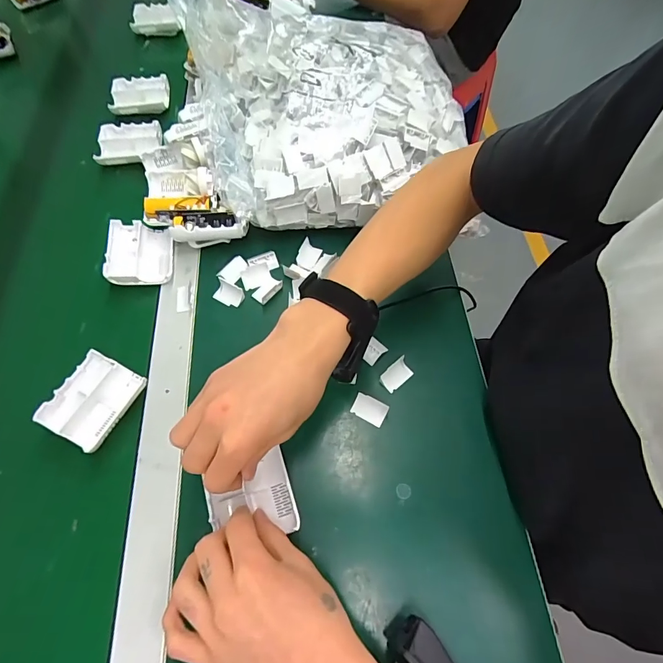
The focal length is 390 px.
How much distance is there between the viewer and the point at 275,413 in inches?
10.96

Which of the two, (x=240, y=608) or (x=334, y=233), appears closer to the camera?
(x=240, y=608)

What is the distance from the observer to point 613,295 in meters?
0.228

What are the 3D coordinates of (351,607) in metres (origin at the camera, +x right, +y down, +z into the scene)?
(0.015, 0.219, 0.311)

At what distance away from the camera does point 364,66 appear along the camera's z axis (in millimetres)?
447

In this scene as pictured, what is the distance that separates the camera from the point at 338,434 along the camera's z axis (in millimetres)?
373

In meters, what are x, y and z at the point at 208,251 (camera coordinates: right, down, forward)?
(-0.143, -0.092, 0.459)

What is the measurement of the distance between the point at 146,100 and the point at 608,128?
593 mm

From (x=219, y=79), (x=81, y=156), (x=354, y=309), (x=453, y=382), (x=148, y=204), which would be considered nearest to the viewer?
(x=354, y=309)

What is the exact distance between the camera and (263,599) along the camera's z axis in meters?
0.241

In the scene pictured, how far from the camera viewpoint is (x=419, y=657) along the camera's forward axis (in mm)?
259

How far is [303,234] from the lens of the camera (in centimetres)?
46.1

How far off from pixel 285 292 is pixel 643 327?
0.327m

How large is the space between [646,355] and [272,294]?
1.097 ft

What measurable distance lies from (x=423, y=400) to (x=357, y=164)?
25.6 cm

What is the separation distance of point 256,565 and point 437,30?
87.9cm

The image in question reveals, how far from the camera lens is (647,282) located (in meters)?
0.211

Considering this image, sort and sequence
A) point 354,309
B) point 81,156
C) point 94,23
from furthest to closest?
point 94,23 > point 81,156 > point 354,309

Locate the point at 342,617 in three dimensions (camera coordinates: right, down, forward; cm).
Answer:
(0.7, 18.5, 25.3)

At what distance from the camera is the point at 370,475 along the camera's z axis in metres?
0.358

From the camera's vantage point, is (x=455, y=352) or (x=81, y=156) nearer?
(x=455, y=352)

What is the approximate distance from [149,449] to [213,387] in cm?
13.2

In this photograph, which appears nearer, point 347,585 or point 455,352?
point 347,585
